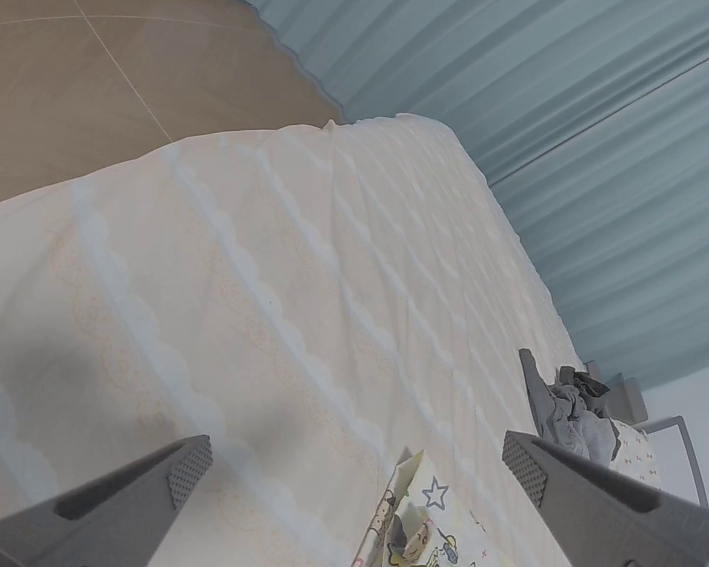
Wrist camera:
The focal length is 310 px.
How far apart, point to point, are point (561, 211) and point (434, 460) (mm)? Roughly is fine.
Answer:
1485 mm.
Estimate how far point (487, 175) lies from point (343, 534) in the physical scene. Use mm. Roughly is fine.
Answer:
1533 mm.
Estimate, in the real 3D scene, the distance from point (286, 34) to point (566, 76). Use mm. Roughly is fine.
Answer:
1384 mm.
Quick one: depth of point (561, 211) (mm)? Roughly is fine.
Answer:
1310 mm.
